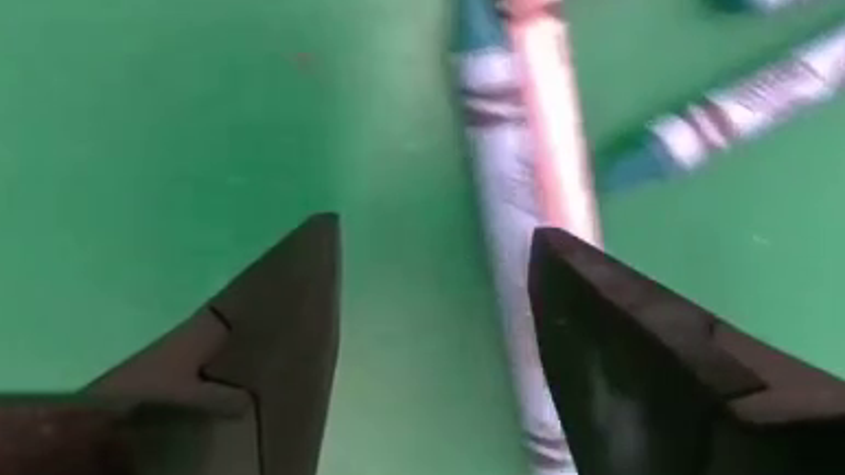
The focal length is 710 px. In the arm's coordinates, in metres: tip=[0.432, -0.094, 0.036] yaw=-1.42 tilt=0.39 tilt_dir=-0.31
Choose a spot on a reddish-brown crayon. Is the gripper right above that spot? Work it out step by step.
Reddish-brown crayon: pixel (546, 75)
Where the gripper would land: (434, 247)
Error right in the image: about 0.015 m
Error up in the image: about 0.028 m
Image right, in the arm's axes = (cos(yaw), sin(yaw)) = (cos(-1.42), sin(-1.42)) = (0.150, -0.989)
Image up, in the arm's axes = (-sin(yaw), cos(yaw)) = (0.989, 0.150)
Move = error right * image right + error up * image up = 0.015 * (0.150, -0.989) + 0.028 * (0.989, 0.150) = (0.030, -0.011) m
New position = tip + move = (0.432, -0.094) + (0.030, -0.011) = (0.462, -0.105) m
Length of the move = sqrt(0.030^2 + (-0.011)^2) = 0.032 m
Lined up (within 0.02 m)? 0.032 >= 0.02, so no
